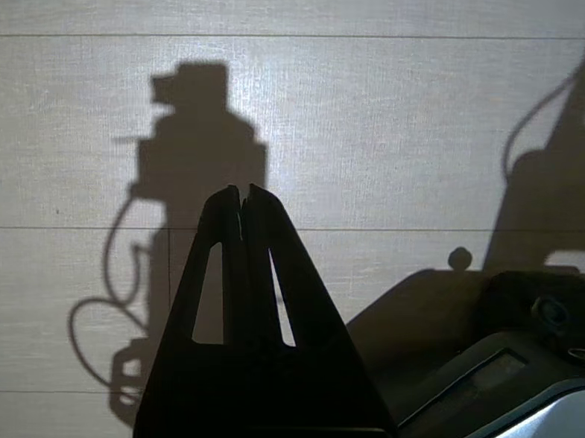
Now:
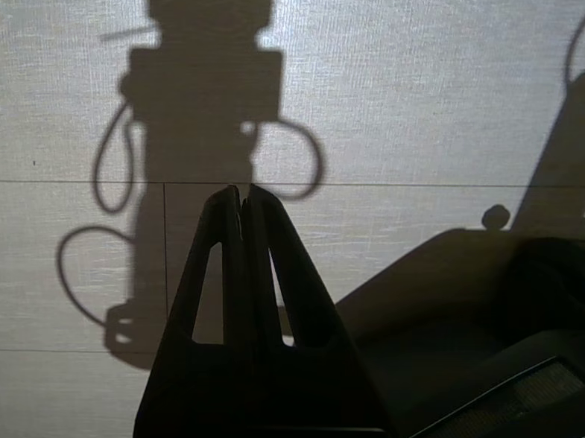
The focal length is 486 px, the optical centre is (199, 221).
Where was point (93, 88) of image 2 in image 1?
[111, 148]
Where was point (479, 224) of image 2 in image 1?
[446, 265]
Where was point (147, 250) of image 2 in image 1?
[155, 290]
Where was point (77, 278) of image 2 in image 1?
[89, 318]
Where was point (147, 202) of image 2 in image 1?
[154, 245]
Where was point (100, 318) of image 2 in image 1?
[108, 357]
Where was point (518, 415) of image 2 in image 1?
[476, 398]
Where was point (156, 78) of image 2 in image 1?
[164, 140]
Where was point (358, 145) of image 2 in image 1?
[334, 195]
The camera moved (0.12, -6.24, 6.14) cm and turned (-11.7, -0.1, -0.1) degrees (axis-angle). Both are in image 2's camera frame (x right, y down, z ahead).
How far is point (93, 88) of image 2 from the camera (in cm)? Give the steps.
Same point in image 1: (111, 148)
Lens distortion: small
Without the rotation = (111, 148) rotated by (11.7, 0.1, 0.1) degrees = (107, 42)
Parallax in y = 42 - 88 = -46 px
Pixels from centre = 42 - 221 = -179 px
Depth = (focal length * move down - pixels from centre * move ahead) / parallax = (486 * (-6.24) - (-179) * 6.14) / (-46) = (-3032.64 - (-1099.06)) / (-46) = -1933.58 / (-46) = 42.0 cm
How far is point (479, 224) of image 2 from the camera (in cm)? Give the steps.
Same point in image 1: (446, 265)
Lens distortion: small
Without the rotation = (446, 265) rotated by (11.7, 0.1, 0.1) degrees = (448, 166)
Parallax in y = 166 - 224 = -58 px
Pixels from centre = 166 - 221 = -55 px
Depth = (focal length * move down - pixels from centre * move ahead) / parallax = (486 * (-6.24) - (-55) * 6.14) / (-58) = (-3032.64 - (-337.7)) / (-58) = -2694.94 / (-58) = 46.5 cm
